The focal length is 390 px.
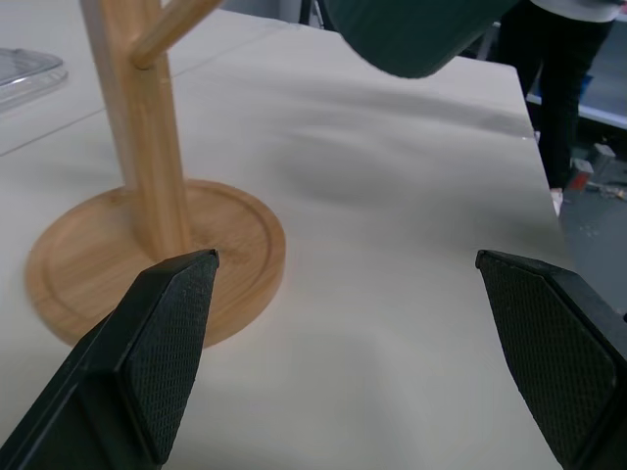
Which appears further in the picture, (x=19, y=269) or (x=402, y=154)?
(x=402, y=154)

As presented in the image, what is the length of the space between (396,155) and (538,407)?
29.1cm

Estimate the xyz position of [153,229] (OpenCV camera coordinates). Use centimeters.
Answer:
(-7.1, -0.3, 17.1)

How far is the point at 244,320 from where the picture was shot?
170 millimetres

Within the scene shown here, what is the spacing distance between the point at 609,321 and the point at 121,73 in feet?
0.497

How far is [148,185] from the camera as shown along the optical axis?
159 millimetres

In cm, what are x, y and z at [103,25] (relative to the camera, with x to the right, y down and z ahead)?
(-6.8, -6.8, 12.3)

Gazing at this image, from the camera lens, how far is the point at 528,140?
1.315 feet

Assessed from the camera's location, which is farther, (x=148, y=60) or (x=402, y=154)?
(x=402, y=154)

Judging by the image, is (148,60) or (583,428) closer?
(583,428)

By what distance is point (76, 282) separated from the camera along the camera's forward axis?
177 millimetres

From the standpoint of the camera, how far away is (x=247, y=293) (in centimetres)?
17.4

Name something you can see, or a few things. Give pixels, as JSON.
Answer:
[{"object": "mug", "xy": [411, 35]}]

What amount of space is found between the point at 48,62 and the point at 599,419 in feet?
1.599

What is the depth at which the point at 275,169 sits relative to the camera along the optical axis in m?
0.299

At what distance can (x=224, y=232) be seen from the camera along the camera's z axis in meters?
0.206

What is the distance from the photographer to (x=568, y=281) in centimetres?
7.2
